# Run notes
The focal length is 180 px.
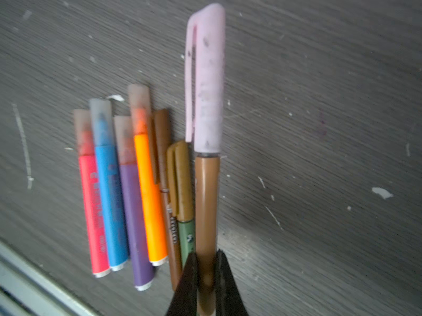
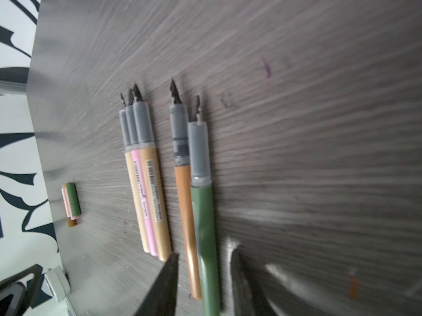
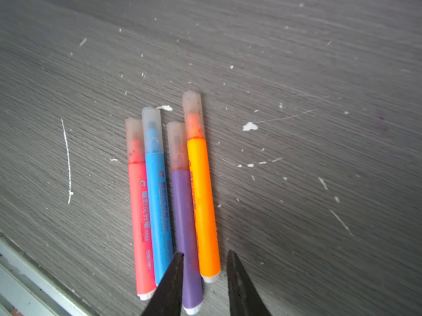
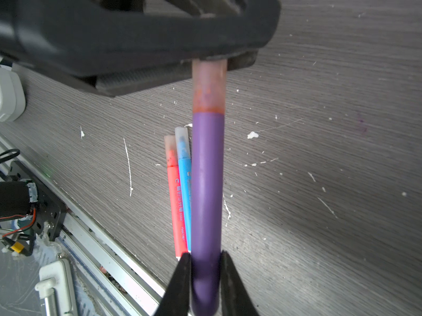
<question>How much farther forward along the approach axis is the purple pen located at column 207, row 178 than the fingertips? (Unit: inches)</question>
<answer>0.2 inches.</answer>
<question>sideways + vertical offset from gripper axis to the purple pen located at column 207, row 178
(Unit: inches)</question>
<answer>Right by 0.0 inches; up by 1.8 inches.</answer>
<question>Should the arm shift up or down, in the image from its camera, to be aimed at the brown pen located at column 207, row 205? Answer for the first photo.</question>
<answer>Up.</answer>
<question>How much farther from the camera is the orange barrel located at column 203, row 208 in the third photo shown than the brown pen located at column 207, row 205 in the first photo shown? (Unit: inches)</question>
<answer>2.0 inches.</answer>
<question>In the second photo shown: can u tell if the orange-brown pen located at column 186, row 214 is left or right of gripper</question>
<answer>Left.</answer>
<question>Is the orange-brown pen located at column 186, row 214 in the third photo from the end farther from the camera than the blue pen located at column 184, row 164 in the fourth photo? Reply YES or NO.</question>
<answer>NO.</answer>
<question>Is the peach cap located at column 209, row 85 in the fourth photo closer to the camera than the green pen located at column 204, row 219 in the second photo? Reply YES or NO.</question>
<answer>YES.</answer>
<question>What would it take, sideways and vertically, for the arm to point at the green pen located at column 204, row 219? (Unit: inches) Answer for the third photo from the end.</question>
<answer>Left by 0.0 inches; up by 0.7 inches.</answer>
